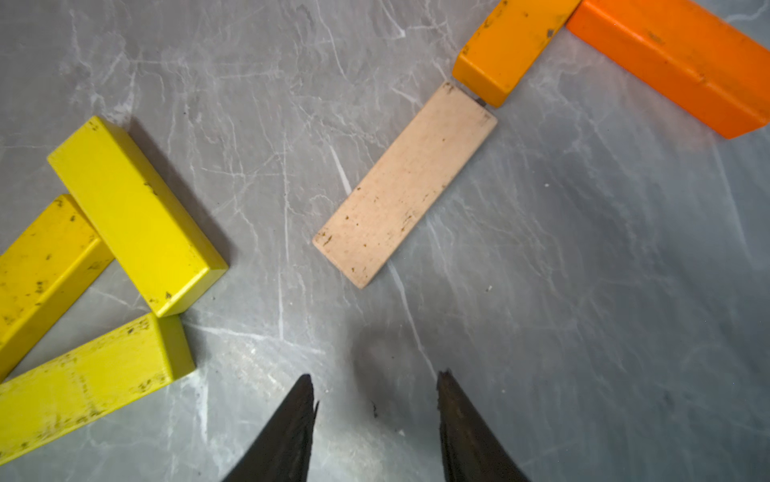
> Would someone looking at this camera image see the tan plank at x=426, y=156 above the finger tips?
yes
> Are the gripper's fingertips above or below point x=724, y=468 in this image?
above
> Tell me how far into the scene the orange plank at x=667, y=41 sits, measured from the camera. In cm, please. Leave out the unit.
12.0
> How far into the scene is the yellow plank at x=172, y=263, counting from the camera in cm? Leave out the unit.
11.7
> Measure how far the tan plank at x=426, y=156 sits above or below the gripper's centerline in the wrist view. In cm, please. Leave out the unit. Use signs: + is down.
-6.4
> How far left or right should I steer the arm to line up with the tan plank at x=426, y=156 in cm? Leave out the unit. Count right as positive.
+2.0
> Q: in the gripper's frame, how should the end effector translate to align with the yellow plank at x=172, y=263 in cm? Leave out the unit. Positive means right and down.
[-8.9, -2.6]
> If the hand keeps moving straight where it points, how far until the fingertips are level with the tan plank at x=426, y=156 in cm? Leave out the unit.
5.8
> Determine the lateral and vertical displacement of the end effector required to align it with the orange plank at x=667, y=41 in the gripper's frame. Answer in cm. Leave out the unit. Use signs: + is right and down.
[+12.9, -10.6]
